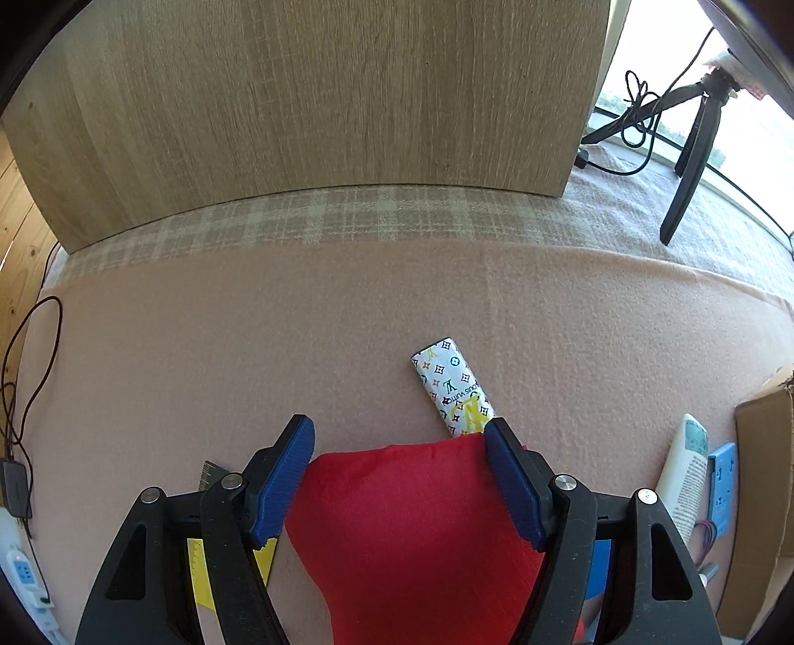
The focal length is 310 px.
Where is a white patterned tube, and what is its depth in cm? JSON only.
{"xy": [454, 387], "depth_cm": 13.4}
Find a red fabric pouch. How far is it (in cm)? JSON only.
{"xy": [407, 521], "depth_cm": 9.0}
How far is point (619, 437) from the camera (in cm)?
12.5
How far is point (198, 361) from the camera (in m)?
0.146
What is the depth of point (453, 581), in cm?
7.8
